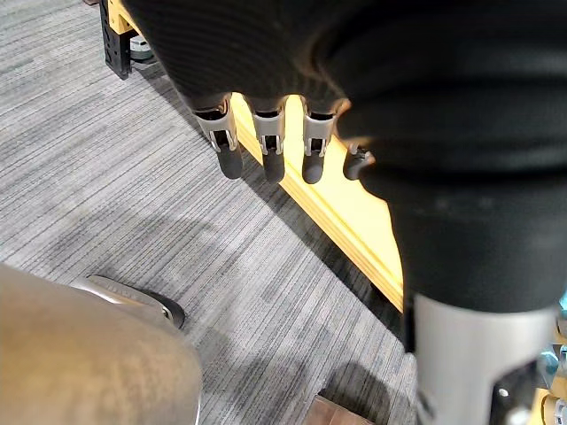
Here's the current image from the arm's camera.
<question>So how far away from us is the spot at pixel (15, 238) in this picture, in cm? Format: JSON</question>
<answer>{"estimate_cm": 45.5}</answer>
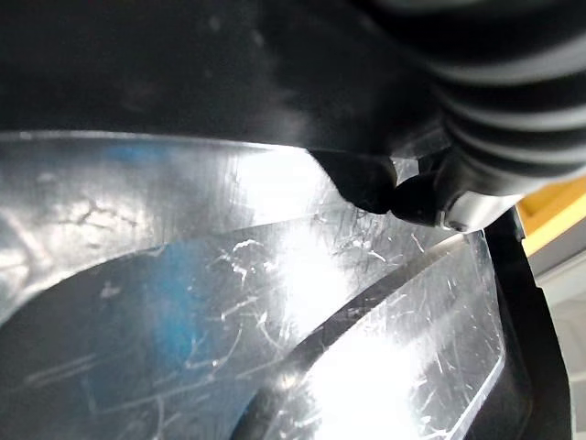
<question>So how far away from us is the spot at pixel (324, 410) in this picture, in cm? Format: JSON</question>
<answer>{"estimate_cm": 7.9}</answer>
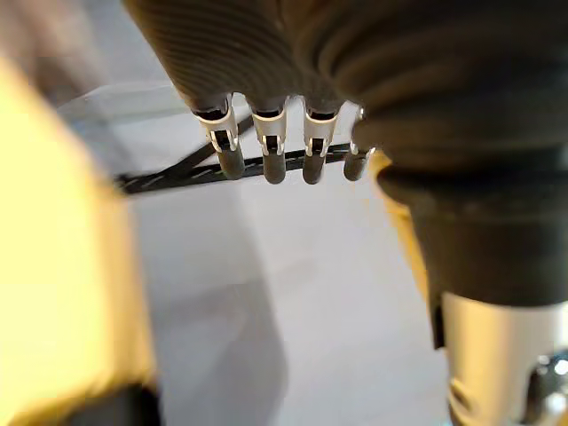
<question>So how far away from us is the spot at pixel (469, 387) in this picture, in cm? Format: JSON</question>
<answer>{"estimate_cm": 6.5}</answer>
